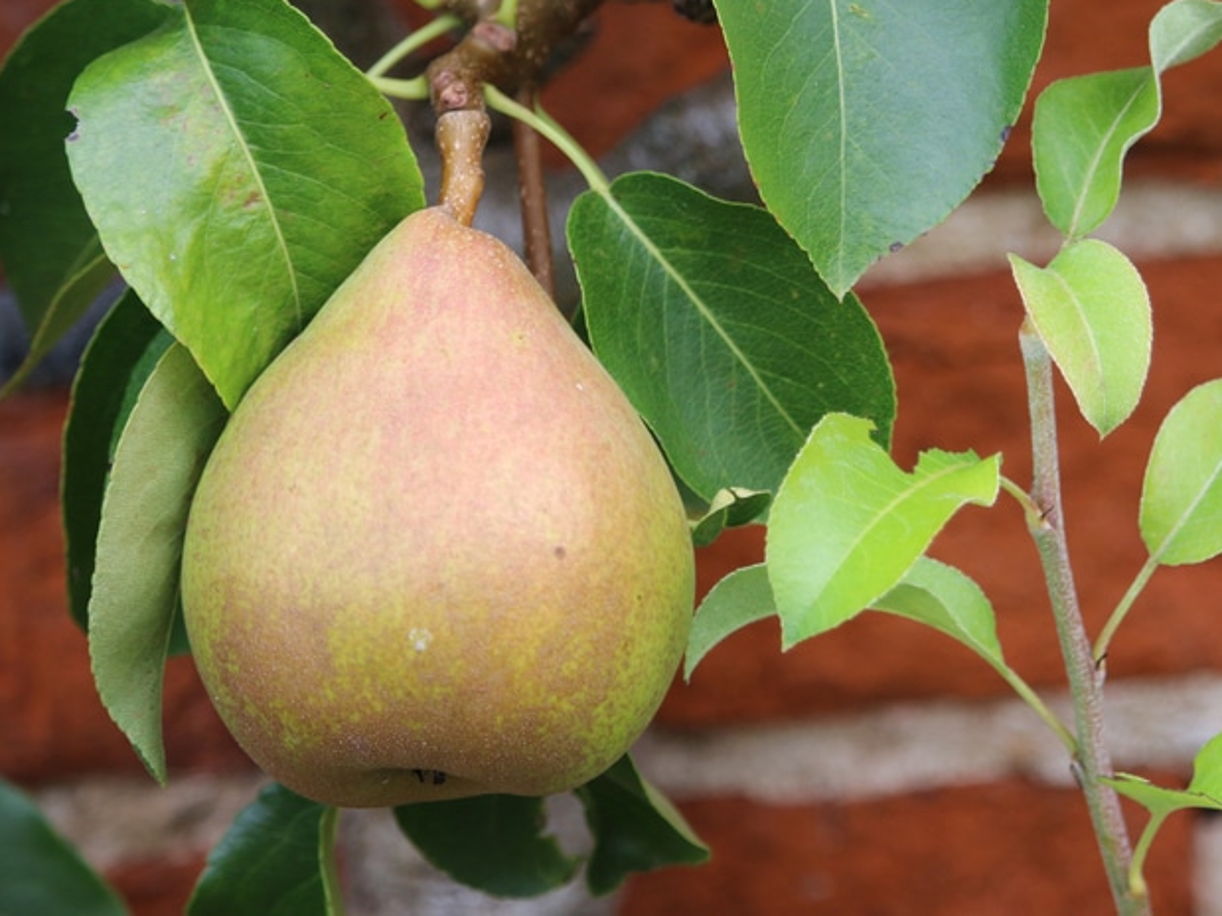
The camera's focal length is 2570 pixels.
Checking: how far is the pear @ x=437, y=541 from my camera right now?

around 36.5 cm

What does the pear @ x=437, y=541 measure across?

around 7.3 cm

